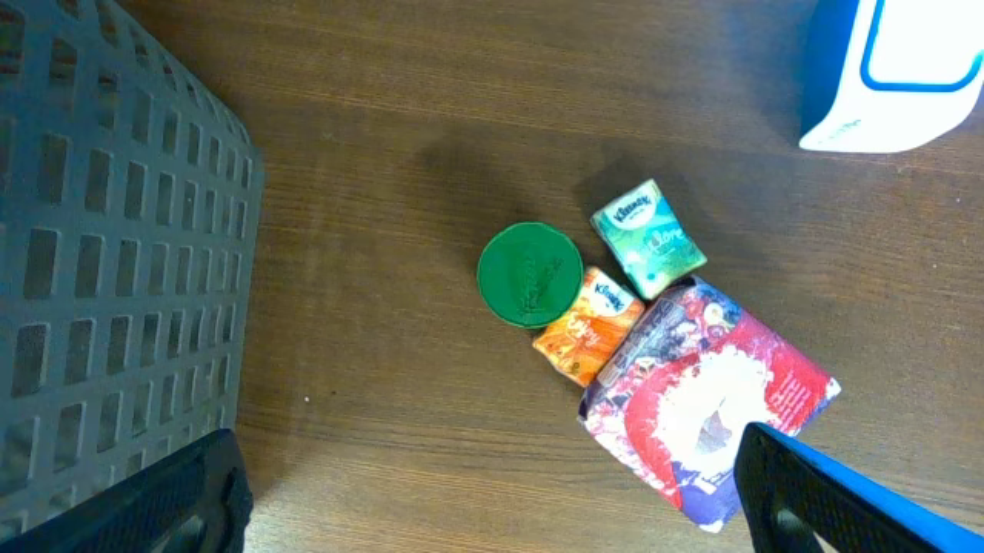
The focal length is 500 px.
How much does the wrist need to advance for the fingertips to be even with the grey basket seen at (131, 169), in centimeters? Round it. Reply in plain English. Along the gripper's pointing direction, the grey basket seen at (131, 169) lies ahead of the fingertips by 17 centimeters.
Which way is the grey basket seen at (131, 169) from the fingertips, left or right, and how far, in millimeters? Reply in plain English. Taken left-right from the claw, the grey basket seen at (131, 169) is located 176 millimeters to the left.
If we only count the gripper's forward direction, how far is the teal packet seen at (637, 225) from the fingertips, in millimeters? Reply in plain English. The approach-axis offset between the TCP and the teal packet seen at (637, 225) is 271 millimeters.
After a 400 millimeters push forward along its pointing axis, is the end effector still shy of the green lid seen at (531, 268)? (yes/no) No.
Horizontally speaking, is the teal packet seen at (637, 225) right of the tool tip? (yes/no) Yes.
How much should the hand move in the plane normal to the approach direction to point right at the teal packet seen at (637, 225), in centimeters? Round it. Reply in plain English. The in-plane displacement from the gripper axis to the teal packet seen at (637, 225) amounts to 10 centimeters to the right and 5 centimeters down.
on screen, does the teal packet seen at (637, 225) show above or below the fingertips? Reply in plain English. In the photo, the teal packet seen at (637, 225) is above the fingertips.
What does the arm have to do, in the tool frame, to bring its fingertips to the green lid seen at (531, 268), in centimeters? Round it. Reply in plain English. Using the gripper's own axes, the move from the fingertips to the green lid seen at (531, 268) is 2 centimeters to the right, 6 centimeters down and 21 centimeters forward.
